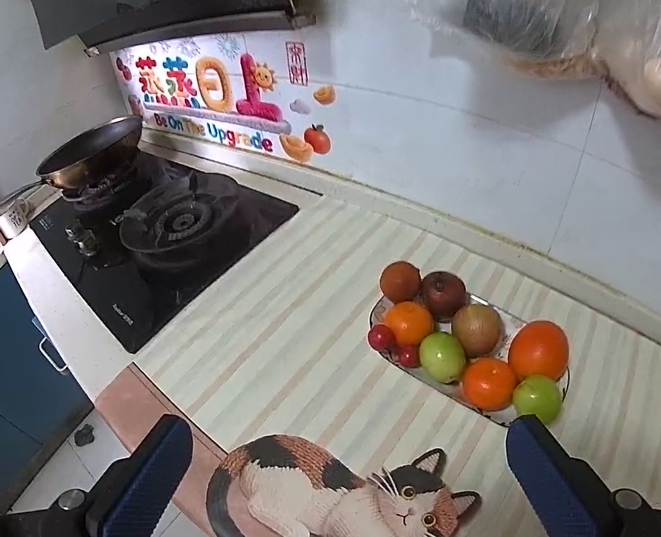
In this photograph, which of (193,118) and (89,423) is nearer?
(193,118)

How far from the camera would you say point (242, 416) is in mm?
447

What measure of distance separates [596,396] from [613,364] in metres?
0.068

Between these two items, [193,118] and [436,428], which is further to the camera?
[193,118]

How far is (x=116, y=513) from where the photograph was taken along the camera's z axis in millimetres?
65

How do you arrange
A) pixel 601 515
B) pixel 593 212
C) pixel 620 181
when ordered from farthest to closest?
1. pixel 593 212
2. pixel 620 181
3. pixel 601 515

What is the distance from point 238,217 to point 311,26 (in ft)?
1.243

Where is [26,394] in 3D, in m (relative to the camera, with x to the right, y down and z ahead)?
(-1.057, 0.400, 0.977)

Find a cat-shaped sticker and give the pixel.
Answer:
(344, 491)

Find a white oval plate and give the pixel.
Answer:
(564, 383)

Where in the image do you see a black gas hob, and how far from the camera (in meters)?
(168, 248), 0.624 meters

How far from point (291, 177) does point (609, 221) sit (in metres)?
0.601

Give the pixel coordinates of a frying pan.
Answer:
[91, 153]

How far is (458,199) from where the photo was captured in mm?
589

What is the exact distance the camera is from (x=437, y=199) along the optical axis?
61.6cm

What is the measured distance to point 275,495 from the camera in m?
0.373

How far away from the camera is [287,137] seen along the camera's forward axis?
74.2 centimetres

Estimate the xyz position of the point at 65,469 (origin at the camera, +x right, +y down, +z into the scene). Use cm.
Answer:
(-104.6, 74.5, 109.2)

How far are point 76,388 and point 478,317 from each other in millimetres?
1414

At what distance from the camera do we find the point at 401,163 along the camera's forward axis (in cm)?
61.8

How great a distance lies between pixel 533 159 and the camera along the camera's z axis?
0.462 metres
